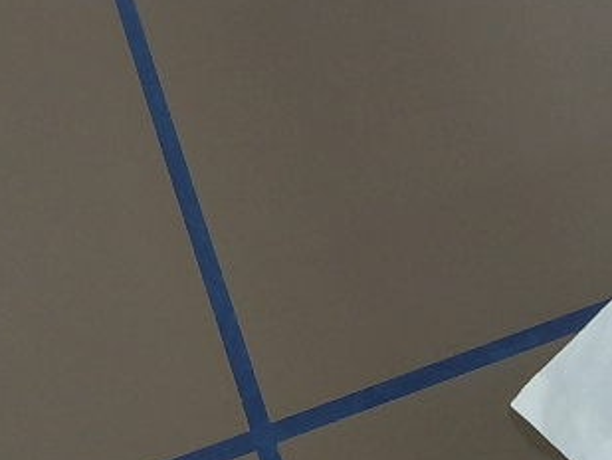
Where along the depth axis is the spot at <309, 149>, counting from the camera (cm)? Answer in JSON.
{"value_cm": 48.7}
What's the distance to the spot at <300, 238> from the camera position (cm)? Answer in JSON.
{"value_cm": 47.1}
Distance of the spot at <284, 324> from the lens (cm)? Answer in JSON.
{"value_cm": 45.6}
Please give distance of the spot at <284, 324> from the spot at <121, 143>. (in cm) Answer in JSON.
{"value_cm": 13.5}
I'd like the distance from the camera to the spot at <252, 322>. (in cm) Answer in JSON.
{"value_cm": 45.8}
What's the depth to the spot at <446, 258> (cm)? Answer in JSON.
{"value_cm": 45.6}
